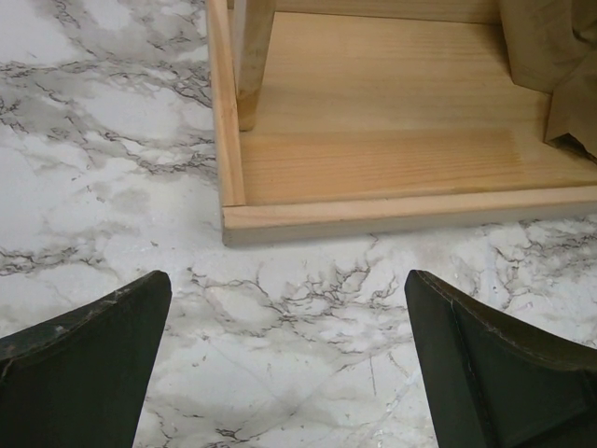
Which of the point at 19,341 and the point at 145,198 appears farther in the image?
the point at 145,198

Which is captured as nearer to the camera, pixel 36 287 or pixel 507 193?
pixel 36 287

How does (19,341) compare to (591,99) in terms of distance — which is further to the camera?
(591,99)

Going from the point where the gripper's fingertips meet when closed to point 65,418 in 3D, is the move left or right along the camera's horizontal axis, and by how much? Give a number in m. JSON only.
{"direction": "left", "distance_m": 0.046}

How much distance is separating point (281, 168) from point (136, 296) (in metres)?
0.237

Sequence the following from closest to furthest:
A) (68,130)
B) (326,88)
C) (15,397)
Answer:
(15,397)
(68,130)
(326,88)

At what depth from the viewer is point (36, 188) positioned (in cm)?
30.7

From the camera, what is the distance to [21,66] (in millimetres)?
329

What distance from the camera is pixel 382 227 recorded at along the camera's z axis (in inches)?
12.90

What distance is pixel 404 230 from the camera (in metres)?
0.348

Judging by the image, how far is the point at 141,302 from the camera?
12.2 cm

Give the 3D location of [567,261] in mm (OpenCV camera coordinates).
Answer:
(262, 37, 381)

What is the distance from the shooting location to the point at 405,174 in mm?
365

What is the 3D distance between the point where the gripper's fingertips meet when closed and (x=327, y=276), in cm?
18.6

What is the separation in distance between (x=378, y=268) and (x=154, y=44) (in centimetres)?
27.6

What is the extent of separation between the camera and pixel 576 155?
0.408 meters

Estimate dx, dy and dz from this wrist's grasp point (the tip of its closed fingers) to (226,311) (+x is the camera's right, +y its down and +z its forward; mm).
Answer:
(-52, 46, 160)

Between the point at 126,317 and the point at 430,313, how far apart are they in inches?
3.47

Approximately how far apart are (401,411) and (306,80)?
29.5cm

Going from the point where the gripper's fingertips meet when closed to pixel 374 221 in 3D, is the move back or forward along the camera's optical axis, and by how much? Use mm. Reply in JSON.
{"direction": "forward", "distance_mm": 156}

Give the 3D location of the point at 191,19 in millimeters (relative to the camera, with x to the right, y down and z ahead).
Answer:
(-97, -186, 370)

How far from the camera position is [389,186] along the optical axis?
1.176 feet

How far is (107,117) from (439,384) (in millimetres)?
322

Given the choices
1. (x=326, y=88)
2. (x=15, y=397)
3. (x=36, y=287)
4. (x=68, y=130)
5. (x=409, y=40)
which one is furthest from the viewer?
(x=409, y=40)

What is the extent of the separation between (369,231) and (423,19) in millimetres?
241

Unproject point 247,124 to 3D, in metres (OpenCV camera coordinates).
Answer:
(-0.042, -0.082, 0.334)

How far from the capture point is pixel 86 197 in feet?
1.023
